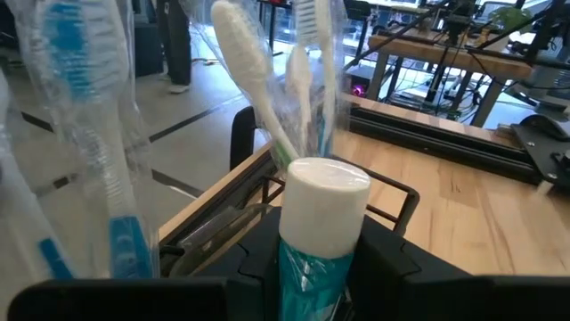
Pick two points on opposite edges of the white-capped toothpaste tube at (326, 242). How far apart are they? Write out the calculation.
True size: about 2.0 cm
Edge pixels: (280, 235), (353, 247)
Size in the image = sqrt((353 - 280)^2 + (247 - 235)^2) = 74 px
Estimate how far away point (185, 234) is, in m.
0.23
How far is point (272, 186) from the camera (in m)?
0.32
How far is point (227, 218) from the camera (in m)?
0.25
